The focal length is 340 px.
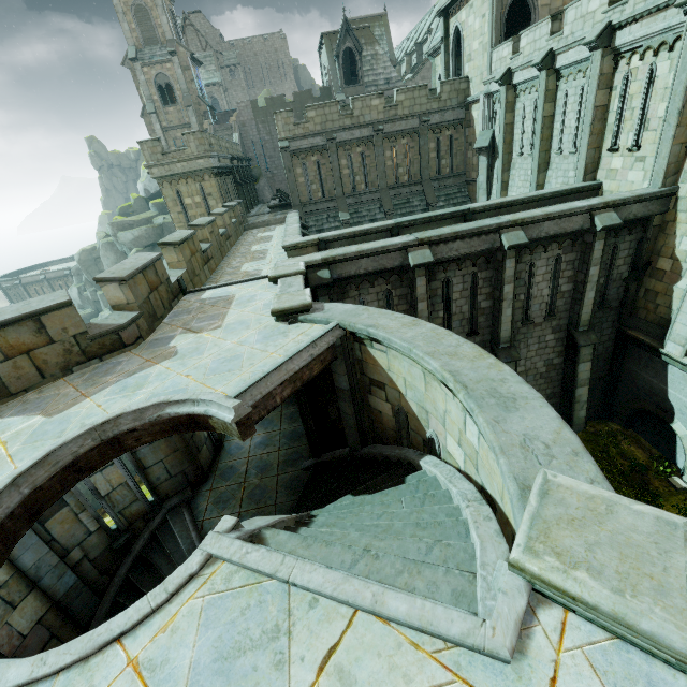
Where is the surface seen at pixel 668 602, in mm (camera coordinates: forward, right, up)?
(2020, 1909, -1524)

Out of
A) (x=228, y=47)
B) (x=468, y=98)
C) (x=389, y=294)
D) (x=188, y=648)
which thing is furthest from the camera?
(x=228, y=47)

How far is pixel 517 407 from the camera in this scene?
3971mm

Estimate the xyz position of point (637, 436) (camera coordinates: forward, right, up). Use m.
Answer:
(14.98, 12.81, -4.05)

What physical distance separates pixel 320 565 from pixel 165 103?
55.8 meters

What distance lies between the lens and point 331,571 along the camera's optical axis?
109 inches

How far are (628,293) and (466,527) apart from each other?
14.4m

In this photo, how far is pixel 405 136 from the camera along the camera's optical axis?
78.5ft

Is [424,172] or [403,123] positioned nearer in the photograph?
[403,123]

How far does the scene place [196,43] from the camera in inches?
2402

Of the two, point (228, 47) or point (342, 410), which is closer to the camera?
point (342, 410)

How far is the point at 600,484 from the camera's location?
2.99 m

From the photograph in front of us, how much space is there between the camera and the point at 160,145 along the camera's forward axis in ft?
70.4

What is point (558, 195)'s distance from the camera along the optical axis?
14.5 meters

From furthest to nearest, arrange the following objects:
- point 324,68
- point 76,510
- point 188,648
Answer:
point 324,68, point 76,510, point 188,648

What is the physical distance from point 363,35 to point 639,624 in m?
48.9

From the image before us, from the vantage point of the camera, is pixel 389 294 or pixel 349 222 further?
pixel 349 222

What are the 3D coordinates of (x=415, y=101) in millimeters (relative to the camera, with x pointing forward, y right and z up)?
(22844, 4819, 16098)

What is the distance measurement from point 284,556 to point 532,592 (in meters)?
1.93

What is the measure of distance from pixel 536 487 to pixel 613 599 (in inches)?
32.1

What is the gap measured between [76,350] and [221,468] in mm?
5114

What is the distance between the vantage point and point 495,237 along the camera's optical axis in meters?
11.7

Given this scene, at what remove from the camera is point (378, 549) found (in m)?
3.42
